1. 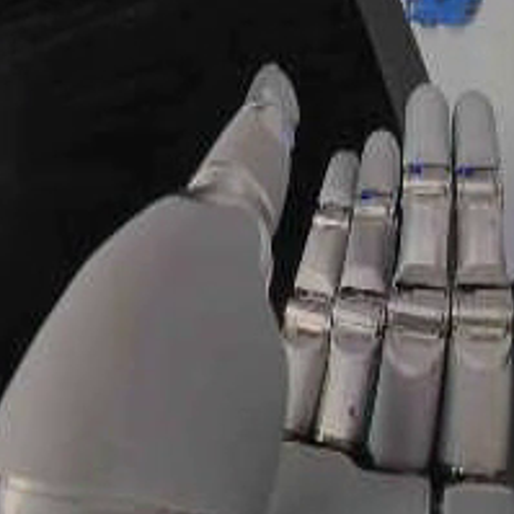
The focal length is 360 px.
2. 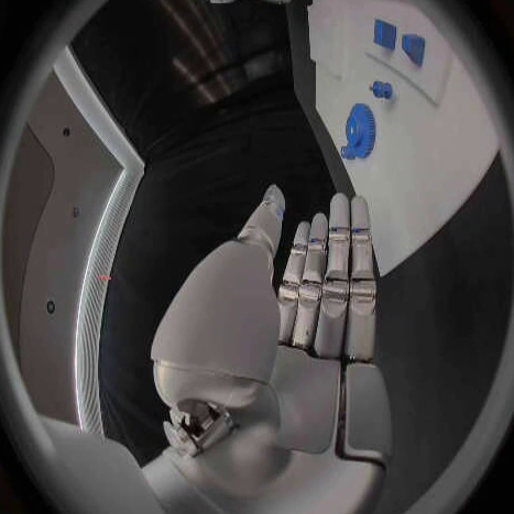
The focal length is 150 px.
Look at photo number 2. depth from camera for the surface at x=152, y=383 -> 669 millimetres
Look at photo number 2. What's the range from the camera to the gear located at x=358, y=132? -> 150 millimetres
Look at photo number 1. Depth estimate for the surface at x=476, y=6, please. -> 167 millimetres
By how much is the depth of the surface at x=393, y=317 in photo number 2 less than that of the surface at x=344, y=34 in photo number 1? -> 667 millimetres
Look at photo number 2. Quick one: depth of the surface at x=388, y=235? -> 152 millimetres
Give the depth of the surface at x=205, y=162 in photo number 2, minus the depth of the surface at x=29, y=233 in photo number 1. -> 204 millimetres
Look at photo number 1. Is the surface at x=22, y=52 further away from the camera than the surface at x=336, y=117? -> yes
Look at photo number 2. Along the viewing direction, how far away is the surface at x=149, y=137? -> 1090 millimetres
